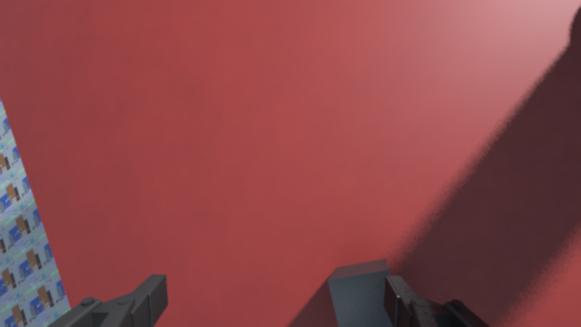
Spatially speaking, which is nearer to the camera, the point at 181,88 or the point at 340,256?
the point at 340,256

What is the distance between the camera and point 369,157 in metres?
0.242

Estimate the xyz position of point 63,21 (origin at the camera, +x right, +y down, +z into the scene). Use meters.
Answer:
(-0.286, -0.179, 0.372)

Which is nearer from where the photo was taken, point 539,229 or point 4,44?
point 539,229

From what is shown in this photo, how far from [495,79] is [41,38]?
50.9cm

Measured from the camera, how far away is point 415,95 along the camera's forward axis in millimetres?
237

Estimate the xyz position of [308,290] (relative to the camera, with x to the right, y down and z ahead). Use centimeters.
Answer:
(1.5, 10.5, 24.4)

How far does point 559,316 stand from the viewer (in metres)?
0.194

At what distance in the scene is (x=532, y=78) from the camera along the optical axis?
0.214 metres

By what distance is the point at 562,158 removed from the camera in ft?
0.668

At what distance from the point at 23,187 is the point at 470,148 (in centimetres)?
176.7

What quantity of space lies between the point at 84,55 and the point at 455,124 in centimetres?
40.5

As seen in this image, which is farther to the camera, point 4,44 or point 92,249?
point 4,44

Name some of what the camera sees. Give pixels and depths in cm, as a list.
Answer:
- block [360,294]: 19.4 cm

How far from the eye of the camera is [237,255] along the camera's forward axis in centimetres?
26.6

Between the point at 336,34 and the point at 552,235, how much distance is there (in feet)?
0.726

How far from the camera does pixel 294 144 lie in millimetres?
262

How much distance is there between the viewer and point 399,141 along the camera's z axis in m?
0.236
